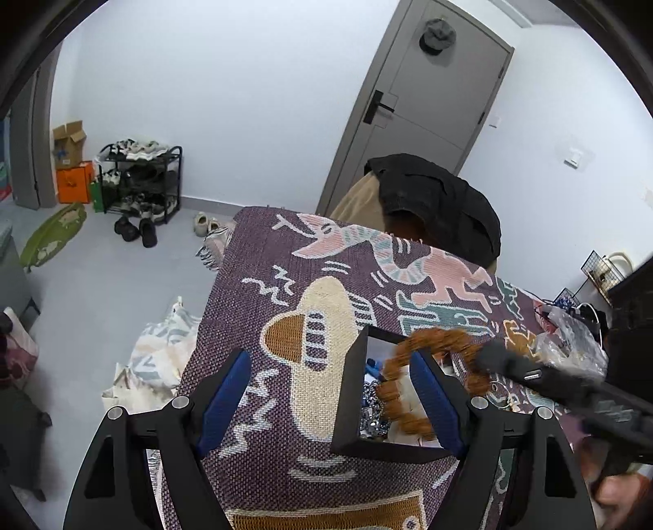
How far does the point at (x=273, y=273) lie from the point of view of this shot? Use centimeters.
33.1

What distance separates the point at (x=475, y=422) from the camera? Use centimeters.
6.5

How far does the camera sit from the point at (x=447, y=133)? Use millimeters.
1349

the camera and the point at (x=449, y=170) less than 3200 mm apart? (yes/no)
yes

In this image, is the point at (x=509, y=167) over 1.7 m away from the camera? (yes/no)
no

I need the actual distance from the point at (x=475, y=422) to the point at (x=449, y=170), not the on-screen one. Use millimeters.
1904

